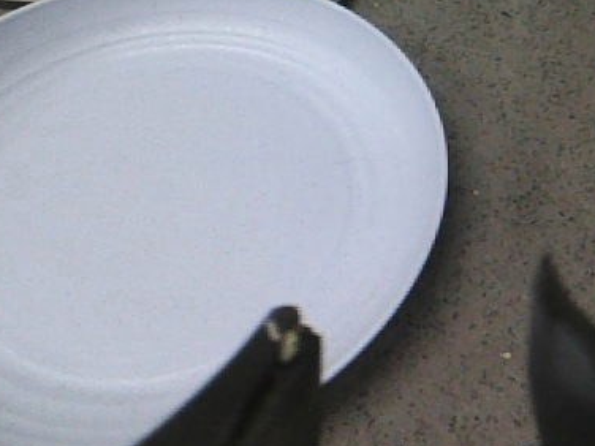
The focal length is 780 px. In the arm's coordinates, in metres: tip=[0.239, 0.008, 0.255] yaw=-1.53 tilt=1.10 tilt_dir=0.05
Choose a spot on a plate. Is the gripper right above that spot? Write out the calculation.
Plate: at (151, 162)
Spot straight below the gripper: below the picture
Offset right in the picture ≈ -0.113 m
Offset up in the picture ≈ 0.159 m
Picture right, in the arm's axes = (cos(yaw), sin(yaw)) = (cos(-1.53), sin(-1.53)) = (0.041, -0.999)
Picture up, in the arm's axes = (-sin(yaw), cos(yaw)) = (0.999, 0.041)
Move = offset right * picture right + offset up * picture up = -0.113 * (0.041, -0.999) + 0.159 * (0.999, 0.041) = (0.154, 0.119) m
Target = tip + move = (0.239, 0.008) + (0.154, 0.119) = (0.393, 0.127) m
Distance to move = sqrt(0.154^2 + 0.119^2) = 0.195 m
Lined up (within 0.02 m)? 0.195 >= 0.02, so no
